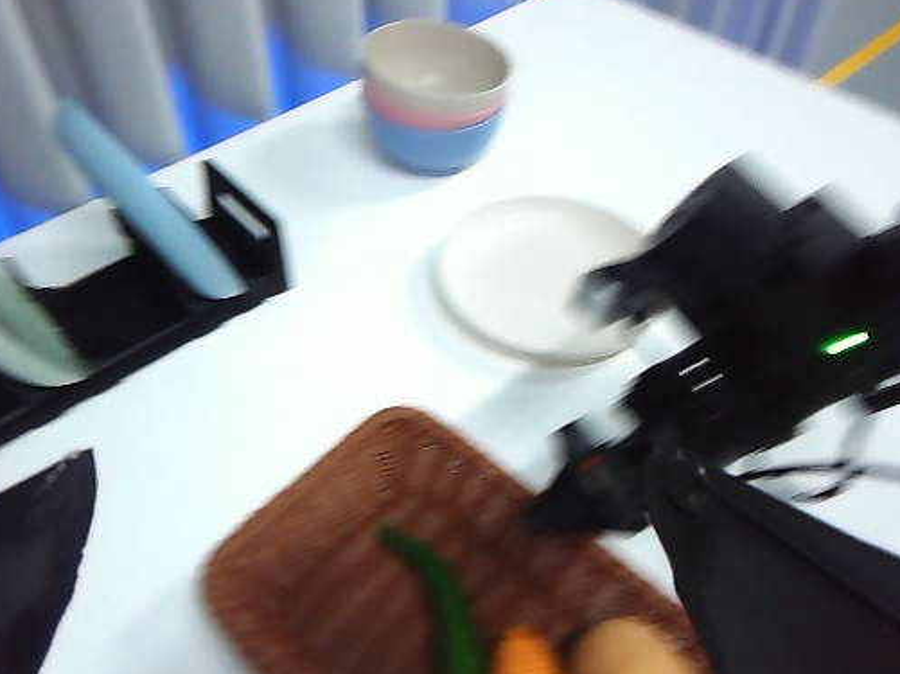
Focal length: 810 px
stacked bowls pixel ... [437, 96]
